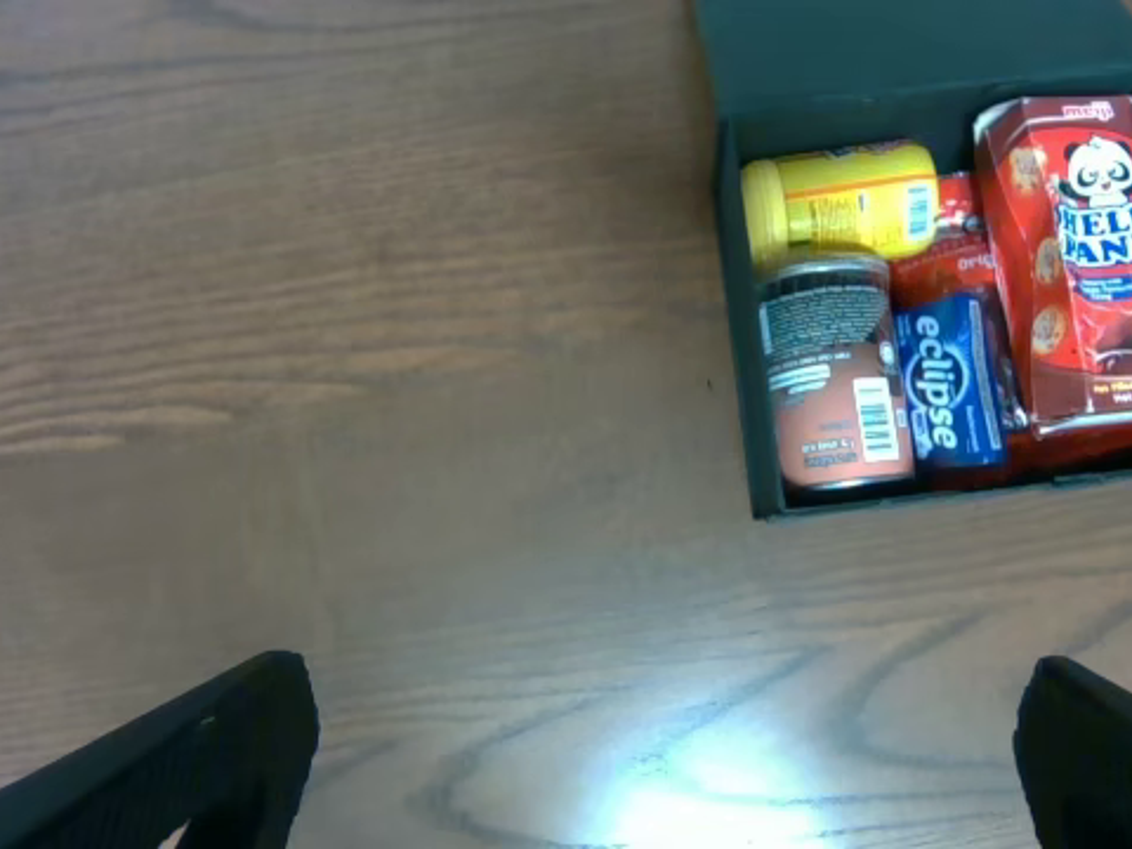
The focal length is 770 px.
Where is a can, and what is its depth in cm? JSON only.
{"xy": [824, 298], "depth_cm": 33.9}
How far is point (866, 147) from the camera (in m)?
0.366
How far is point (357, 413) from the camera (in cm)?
41.1
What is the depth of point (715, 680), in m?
0.387
